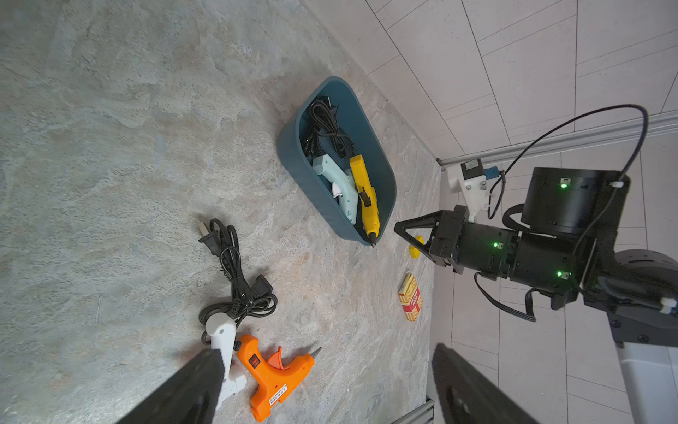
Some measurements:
In this wrist-cam shot, is the yellow gun located at column 366, row 190 right of the fingers? Return a boolean. True
How far does the yellow gun located at column 366, row 190 lie from the point of view of this shot? 44.6 centimeters
